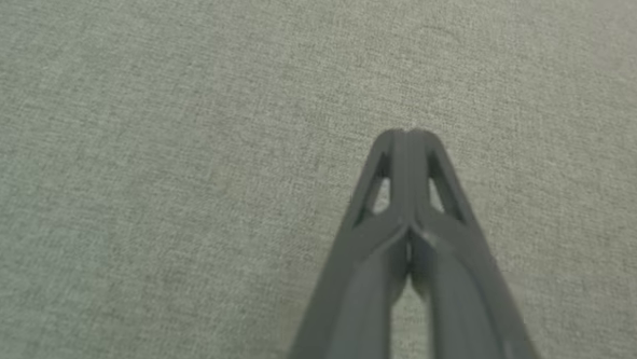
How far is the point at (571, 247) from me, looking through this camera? 7.3 in
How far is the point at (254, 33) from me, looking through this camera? 8.6 in
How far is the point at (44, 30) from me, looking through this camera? 8.0 in
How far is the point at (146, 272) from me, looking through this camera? 6.4 in
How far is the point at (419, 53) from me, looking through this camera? 9.0 in
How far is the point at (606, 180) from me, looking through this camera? 8.1 in
